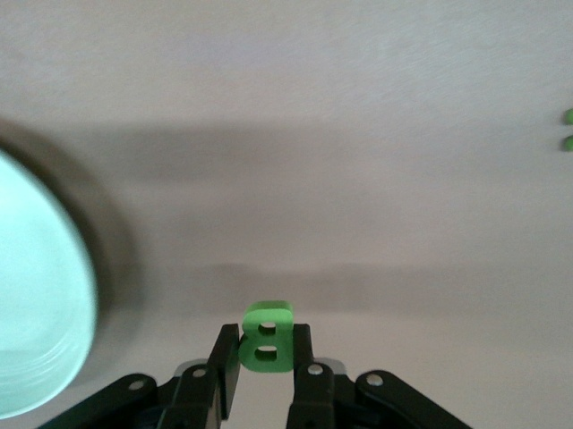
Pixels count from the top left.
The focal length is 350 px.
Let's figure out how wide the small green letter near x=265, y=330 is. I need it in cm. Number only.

2.1

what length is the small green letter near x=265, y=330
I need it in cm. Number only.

3.1

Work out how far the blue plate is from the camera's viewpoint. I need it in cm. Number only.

22.0

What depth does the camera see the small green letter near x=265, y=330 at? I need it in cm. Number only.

14.7

